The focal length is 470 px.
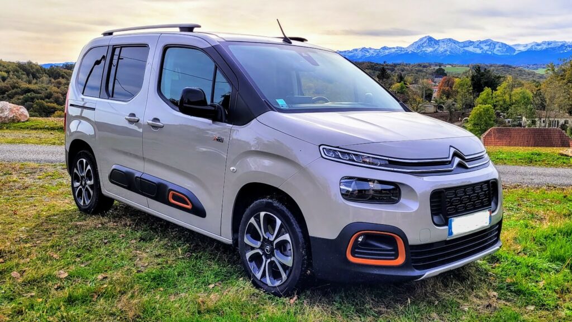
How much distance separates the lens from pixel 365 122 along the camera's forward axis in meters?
3.52

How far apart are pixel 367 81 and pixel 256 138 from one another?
1811 mm

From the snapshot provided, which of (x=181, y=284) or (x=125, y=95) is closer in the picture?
(x=181, y=284)

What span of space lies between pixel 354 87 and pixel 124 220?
3072 millimetres

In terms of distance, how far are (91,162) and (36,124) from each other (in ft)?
51.8

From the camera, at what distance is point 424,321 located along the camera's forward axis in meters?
3.22

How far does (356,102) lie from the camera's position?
14.0 feet

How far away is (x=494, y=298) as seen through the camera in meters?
3.59

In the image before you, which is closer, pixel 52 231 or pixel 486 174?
pixel 486 174

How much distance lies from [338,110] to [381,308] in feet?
5.18

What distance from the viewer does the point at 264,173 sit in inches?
132

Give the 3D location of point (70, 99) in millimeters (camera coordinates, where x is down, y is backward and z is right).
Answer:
(-752, -5746, -2623)

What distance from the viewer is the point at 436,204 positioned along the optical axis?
305 cm

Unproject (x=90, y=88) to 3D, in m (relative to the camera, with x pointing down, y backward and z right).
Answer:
(-0.84, -5.47, -2.27)

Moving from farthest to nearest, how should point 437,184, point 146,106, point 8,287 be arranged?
1. point 146,106
2. point 8,287
3. point 437,184

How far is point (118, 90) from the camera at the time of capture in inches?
196

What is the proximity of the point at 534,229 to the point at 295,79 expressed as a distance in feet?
10.6

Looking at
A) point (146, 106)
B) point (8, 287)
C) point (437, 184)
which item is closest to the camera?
point (437, 184)

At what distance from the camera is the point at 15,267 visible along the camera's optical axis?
4.01m

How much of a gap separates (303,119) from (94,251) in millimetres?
2483

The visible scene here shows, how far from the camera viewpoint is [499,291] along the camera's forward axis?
3713mm

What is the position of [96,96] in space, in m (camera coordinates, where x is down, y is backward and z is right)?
(-0.72, -5.30, -2.12)

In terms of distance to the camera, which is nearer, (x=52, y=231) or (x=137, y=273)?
(x=137, y=273)
